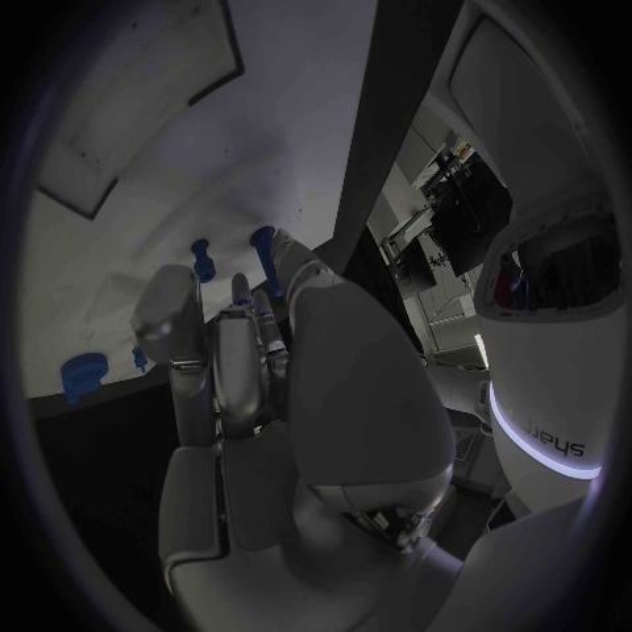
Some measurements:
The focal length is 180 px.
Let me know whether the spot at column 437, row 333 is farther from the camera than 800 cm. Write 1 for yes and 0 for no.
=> 0
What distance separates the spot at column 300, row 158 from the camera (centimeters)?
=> It's 9.7 cm away.
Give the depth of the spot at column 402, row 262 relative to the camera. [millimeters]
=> Close to 1412 mm.
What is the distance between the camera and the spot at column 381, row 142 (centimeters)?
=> 11.9 cm.
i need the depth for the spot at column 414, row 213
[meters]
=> Roughly 1.201 m from the viewpoint.
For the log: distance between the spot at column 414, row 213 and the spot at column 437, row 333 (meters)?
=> Looks like 3.227 m.
